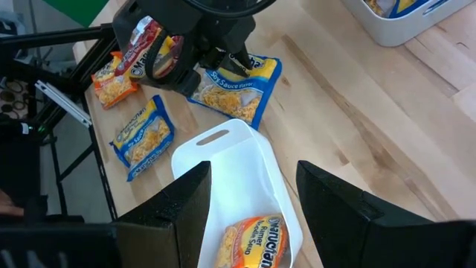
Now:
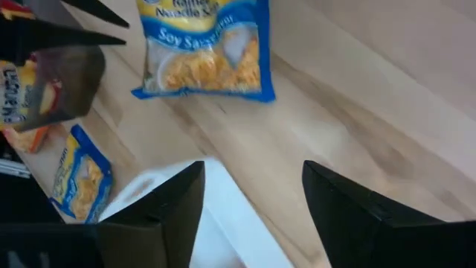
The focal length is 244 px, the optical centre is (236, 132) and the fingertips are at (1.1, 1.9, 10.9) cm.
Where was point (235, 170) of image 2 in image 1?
[277, 149]
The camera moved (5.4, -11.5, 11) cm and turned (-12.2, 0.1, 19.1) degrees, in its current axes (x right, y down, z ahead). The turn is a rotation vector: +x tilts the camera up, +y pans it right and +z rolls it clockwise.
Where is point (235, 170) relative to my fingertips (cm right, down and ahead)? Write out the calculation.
Match in image 1: (277, 149)
Lens distortion: small
With the camera's turn undone = (277, 149) rotated by (12.2, -0.1, -19.1) degrees = (272, 83)
Parallax in y = 83 - 170 = -87 px
Pixels from centre = 83 - 132 = -49 px
Depth = (focal length · move down - pixels from centre · move ahead) / parallax = (244 · (-11.5) - (-49) · 11) / (-87) = (-2806 - (-539)) / (-87) = -2267 / (-87) = 26.1 cm
Right of the camera = (x - centre x) · depth / focal length = (235 - 236) · 26.1 / 244 = -0.1 cm
Down from the camera = (y - centre y) · depth / focal length = (170 - 132) · 26.1 / 244 = 4.1 cm
Offset = (right, down, depth) - fingertips = (-0.1, 4.1, 26.1) - (1.1, 1.9, 10.9) = (-1.2, 2.2, 15.2) cm
If I closed now, would that point be between the fingertips? no
